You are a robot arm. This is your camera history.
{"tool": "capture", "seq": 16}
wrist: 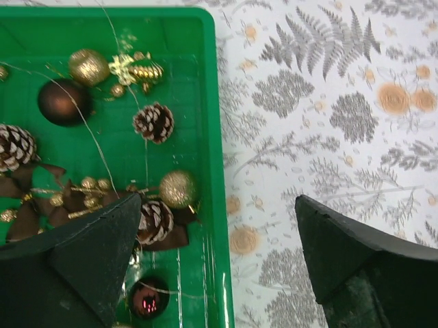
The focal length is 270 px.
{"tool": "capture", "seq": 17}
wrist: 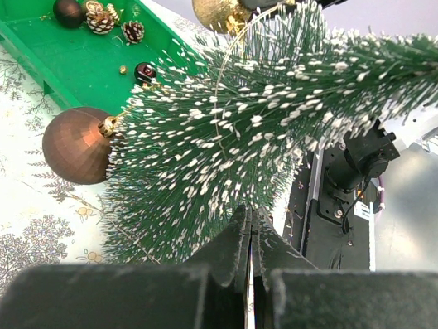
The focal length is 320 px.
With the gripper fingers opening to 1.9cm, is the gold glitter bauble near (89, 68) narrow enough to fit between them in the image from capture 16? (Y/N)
N.
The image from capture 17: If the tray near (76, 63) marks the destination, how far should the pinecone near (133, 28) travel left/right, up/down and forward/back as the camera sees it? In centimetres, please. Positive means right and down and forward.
[-7.2, 8.5, -6.1]
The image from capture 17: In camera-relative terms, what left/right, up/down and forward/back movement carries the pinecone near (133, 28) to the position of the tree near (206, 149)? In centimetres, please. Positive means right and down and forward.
[20.3, 25.4, -44.4]
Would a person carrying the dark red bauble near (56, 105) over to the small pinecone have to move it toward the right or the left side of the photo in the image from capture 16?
right
